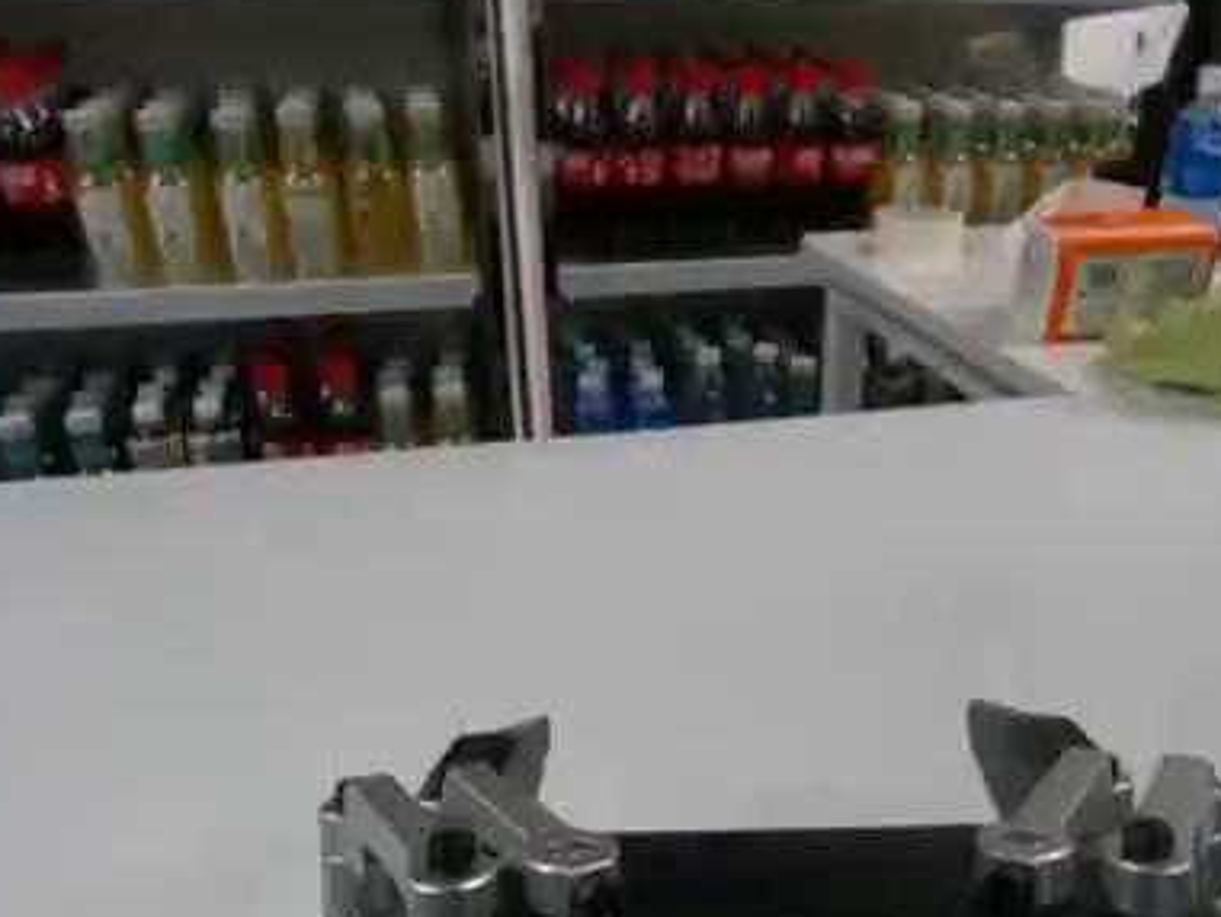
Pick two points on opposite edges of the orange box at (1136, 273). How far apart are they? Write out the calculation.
Physical size ≈ 15.5 cm
Opposite edges: (1018, 280), (1210, 270)
Size in the image = √((1210 - 1018)² + (280 - 270)²) = 192 px
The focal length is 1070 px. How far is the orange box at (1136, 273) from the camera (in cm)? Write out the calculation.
Depth = focal length · physical size / size in the image = 1070 · 15.5 / 192 = 86.4 cm
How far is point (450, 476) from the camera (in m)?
0.589
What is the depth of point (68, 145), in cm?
117.2
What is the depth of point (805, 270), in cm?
140.5
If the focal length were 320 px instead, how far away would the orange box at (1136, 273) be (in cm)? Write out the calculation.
Depth = focal length · physical size / size in the image = 320 · 15.5 / 192 = 25.8 cm
